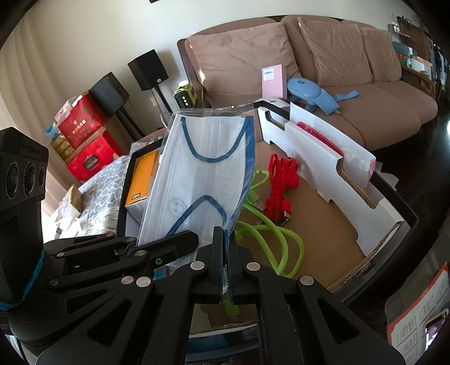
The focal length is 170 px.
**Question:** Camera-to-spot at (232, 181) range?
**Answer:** Roughly 6.2 in from the viewpoint.

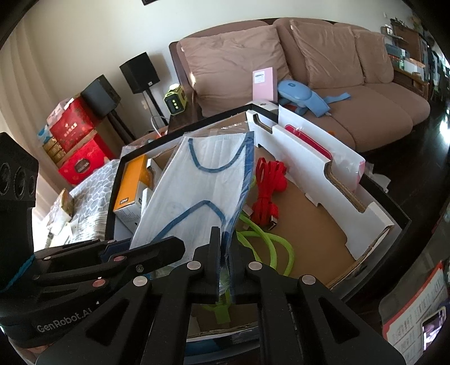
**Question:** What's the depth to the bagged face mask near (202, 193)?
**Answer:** Somewhere near 6.7 in.

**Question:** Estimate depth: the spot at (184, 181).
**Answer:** The camera is 7.0 in from the spot at (184, 181).

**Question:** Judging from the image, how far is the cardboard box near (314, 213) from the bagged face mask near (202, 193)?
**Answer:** My estimate is 4.7 in.

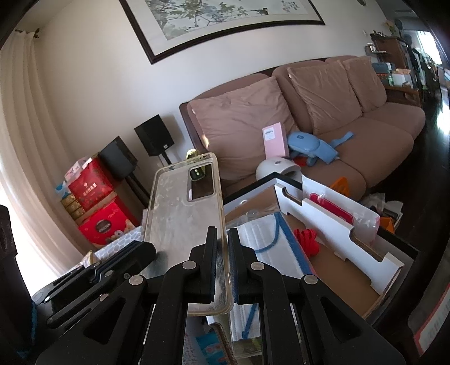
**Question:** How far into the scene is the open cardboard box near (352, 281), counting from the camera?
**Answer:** It's about 5.5 in away.

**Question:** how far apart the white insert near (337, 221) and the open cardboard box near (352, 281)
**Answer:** Around 3.1 in.

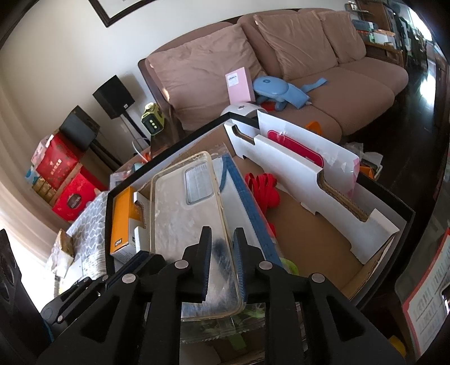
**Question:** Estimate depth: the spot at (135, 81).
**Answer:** It's roughly 33.7 in from the lens.

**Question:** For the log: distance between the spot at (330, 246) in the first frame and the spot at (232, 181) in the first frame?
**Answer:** Approximately 4.5 in.

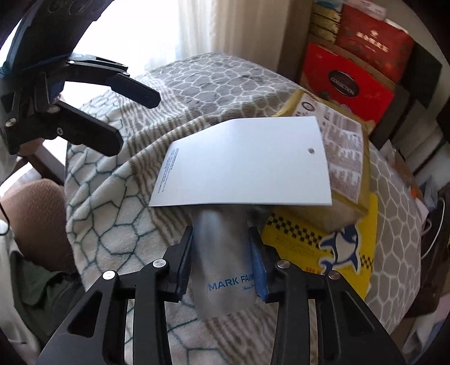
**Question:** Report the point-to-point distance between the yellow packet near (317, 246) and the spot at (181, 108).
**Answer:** My estimate is 8.7 in.

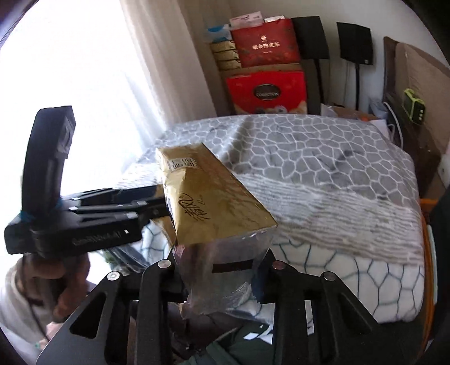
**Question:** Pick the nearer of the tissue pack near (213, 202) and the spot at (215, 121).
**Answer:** The closer one is the tissue pack near (213, 202).

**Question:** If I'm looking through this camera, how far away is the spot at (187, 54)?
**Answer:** 19.4 in or so.

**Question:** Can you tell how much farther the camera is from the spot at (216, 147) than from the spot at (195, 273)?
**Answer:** Roughly 10.3 in farther from the camera.

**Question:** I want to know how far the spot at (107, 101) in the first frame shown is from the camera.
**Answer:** The depth is 28.8 in.

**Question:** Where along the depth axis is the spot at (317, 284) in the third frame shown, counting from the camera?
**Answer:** Somewhere near 2.4 in.

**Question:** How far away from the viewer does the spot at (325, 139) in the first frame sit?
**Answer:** The camera is 7.1 in from the spot at (325, 139) in the first frame.

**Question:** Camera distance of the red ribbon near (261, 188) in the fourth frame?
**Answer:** 6.9 in or so.

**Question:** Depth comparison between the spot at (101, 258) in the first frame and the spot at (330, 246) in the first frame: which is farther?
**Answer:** The spot at (330, 246) in the first frame lies farther out.

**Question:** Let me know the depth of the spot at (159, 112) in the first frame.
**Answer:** 43.3 in from the camera.

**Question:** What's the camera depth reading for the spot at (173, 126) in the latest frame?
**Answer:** It's about 20.1 in away.

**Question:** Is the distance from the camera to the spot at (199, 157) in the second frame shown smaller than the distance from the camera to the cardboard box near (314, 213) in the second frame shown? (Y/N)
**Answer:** N

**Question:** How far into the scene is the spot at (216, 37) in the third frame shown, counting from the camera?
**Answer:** About 35.3 in.

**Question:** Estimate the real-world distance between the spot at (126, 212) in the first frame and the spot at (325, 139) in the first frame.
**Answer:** That's roughly 10.7 in.

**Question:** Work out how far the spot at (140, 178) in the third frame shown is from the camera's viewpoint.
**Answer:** 41.9 in or so.

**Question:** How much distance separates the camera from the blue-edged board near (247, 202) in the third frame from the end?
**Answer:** The blue-edged board near (247, 202) in the third frame from the end sits about 6.3 in away.

